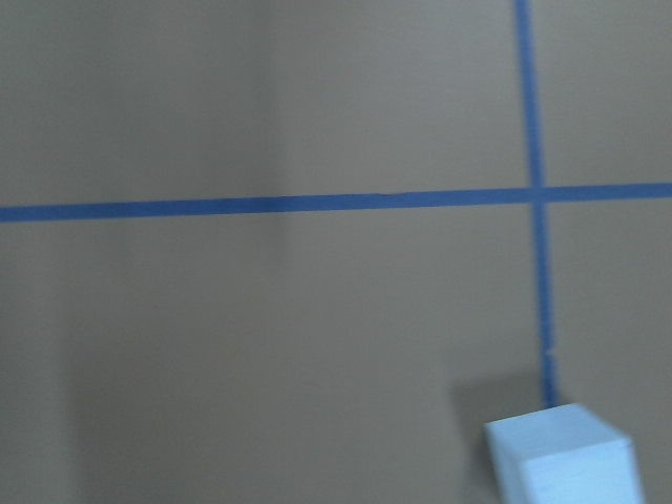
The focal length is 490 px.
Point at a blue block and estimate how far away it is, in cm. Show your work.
Pixel: (557, 456)
Opposite edges: (491, 454), (634, 454)
Size in pixels = 634 − 491 = 143 px
Actual size ≈ 8.5 cm
Depth = focal length × actual size / size in pixels = 490 × 8.5 / 143 = 29.1 cm
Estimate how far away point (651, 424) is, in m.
0.33
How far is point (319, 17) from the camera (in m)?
0.32
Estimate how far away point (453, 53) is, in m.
0.32
